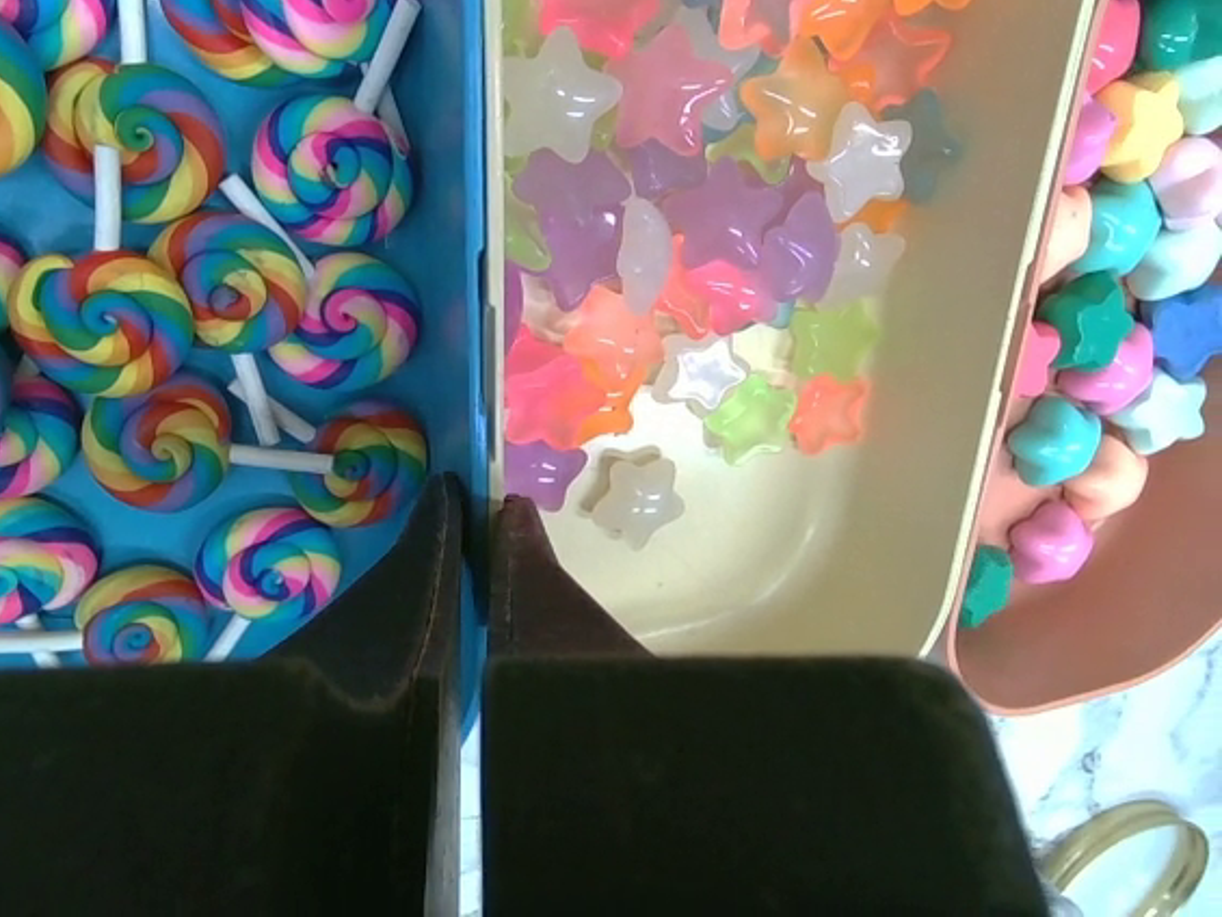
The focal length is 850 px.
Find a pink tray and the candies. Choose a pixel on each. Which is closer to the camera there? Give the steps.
Pink tray: pixel (1006, 660), depth ≈ 21.8 cm
Candies: pixel (1114, 312), depth ≈ 19.8 cm
Compare the depths: 19.8 < 21.8
Answer: candies
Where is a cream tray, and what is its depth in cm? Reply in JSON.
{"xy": [812, 530], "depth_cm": 21.2}
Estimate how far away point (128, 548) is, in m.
0.157
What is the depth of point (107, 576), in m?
0.156
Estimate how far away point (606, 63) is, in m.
0.142
